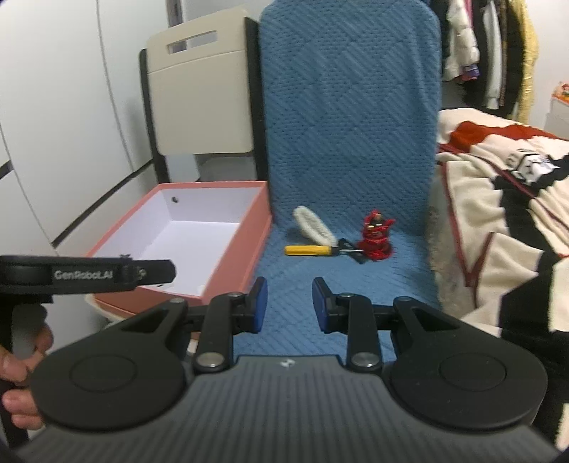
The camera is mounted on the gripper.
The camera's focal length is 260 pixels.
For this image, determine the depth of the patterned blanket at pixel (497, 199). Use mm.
323 mm
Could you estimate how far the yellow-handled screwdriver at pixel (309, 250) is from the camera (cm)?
53.8 cm
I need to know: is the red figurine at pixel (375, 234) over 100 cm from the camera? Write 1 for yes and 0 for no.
0
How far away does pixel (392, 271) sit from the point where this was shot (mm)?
483 mm
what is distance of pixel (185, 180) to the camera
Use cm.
99.1 cm
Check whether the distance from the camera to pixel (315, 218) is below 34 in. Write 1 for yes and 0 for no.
1
